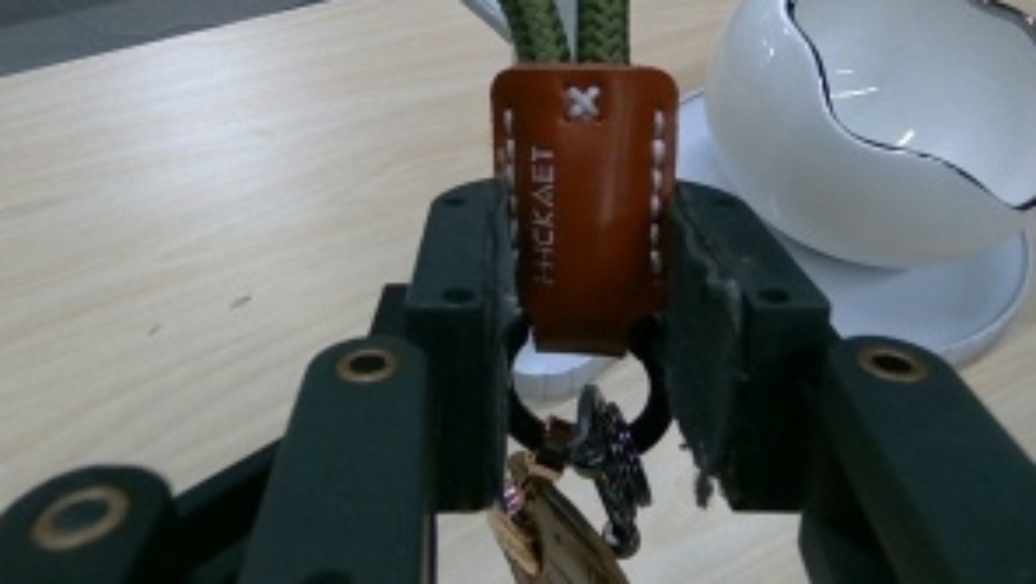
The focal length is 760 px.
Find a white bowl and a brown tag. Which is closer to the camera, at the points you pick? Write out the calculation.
White bowl: at (890, 117), depth ≈ 33.4 cm
Brown tag: at (579, 113), depth ≈ 9.7 cm
Compare the depths: 9.7 < 33.4
Closer: brown tag
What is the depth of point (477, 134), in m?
0.375
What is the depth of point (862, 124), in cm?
33.4
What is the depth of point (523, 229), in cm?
10.5
